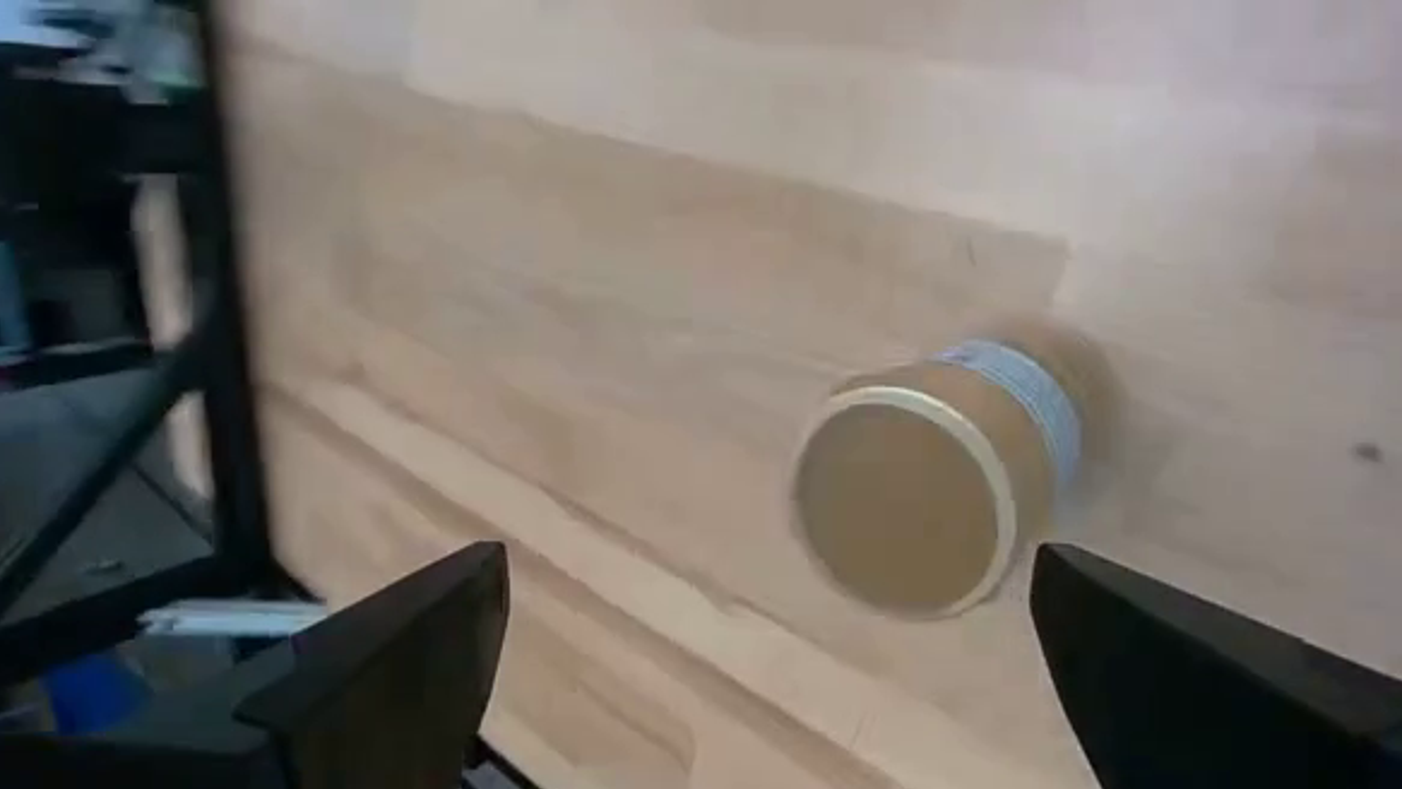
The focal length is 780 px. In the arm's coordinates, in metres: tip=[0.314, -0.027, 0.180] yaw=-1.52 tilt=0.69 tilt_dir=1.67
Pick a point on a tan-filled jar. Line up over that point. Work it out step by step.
Tan-filled jar: at (951, 441)
Spot straight below the gripper: (982, 418)
Error right in the picture ≈ -0.004 m
Error up in the picture ≈ -0.005 m
Picture right, in the arm's axes = (cos(yaw), sin(yaw)) = (cos(-1.52), sin(-1.52)) = (0.051, -0.999)
Picture up, in the arm's axes = (-sin(yaw), cos(yaw)) = (0.999, 0.051)
Move = error right · picture right + error up · picture up = -0.004 · (0.051, -0.999) + (-0.005) · (0.999, 0.051) = (-0.005, 0.004) m
Target = tip + move = (0.314, -0.027) + (-0.005, 0.004) = (0.309, -0.023) m
Length of the move = √((-0.005)² + 0.004²) = 0.006 m
Lined up to begin with (within 0.02 m)? 0.006 < 0.02, so yes
